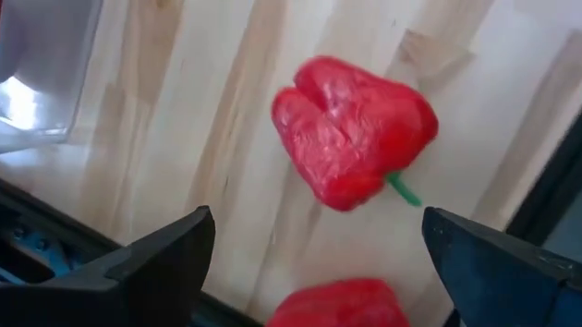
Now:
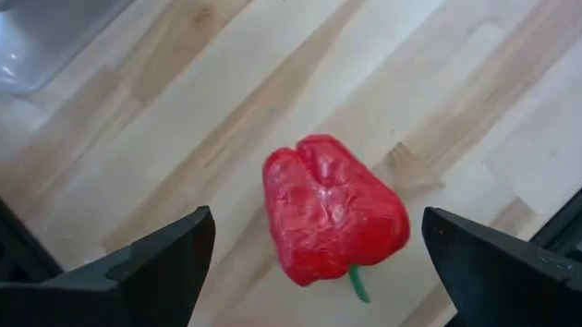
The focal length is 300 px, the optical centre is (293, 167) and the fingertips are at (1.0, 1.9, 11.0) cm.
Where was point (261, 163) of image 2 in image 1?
[269, 111]
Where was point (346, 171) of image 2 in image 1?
[346, 84]
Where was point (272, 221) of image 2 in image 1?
[296, 161]
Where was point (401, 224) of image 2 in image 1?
[422, 115]
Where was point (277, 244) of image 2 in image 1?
[308, 181]
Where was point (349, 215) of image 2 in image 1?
[363, 127]
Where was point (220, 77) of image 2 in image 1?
[204, 46]
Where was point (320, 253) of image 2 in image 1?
[348, 175]
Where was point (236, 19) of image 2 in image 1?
out of view
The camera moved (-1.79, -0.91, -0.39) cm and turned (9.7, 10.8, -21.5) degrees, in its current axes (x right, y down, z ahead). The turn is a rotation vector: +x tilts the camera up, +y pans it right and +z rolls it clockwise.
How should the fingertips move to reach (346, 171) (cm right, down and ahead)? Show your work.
In image 1: (346, 84)
Lens distortion: small
Without the rotation = (346, 84) rotated by (-9.7, -10.8, 21.5) degrees = (306, 150)
Parallax in x = 306 - 346 = -40 px
Pixels from centre = 306 - 293 = 13 px
Depth = (focal length * move right - pixels from centre * move ahead) / parallax = (300 * (-1.79) - 13 * (-0.39)) / (-40) = (-537 - (-5.07)) / (-40) = -531.93 / (-40) = 13.3 cm
Right of the camera = (x - centre x) * depth / focal length = (346 - 293) * 13.3 / 300 = 2.3 cm
Down from the camera = (y - centre y) * depth / focal length = (171 - 167) * 13.3 / 300 = 0.2 cm
From the fingertips = (right, down, depth) - fingertips = (2.3, 0.2, 13.3) - (1.0, 1.9, 11.0) = (1.3, -1.7, 2.3) cm
Between the fingers? no
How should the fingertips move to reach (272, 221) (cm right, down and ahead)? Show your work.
In image 1: (296, 161)
Lens distortion: small
Without the rotation = (296, 161) rotated by (-9.7, -10.8, 21.5) degrees = (232, 202)
Parallax in x = 232 - 272 = -40 px
Pixels from centre = 232 - 293 = -61 px
Depth = (focal length * move right - pixels from centre * move ahead) / parallax = (300 * (-1.79) - (-61) * (-0.39)) / (-40) = (-537 - 23.79) / (-40) = -560.79 / (-40) = 14.0 cm
Right of the camera = (x - centre x) * depth / focal length = (272 - 293) * 14.0 / 300 = -1.0 cm
Down from the camera = (y - centre y) * depth / focal length = (221 - 167) * 14.0 / 300 = 2.5 cm
From the fingertips = (right, down, depth) - fingertips = (-1.0, 2.5, 14.0) - (1.0, 1.9, 11.0) = (-2.0, 0.6, 3.0) cm
Between the fingers? no
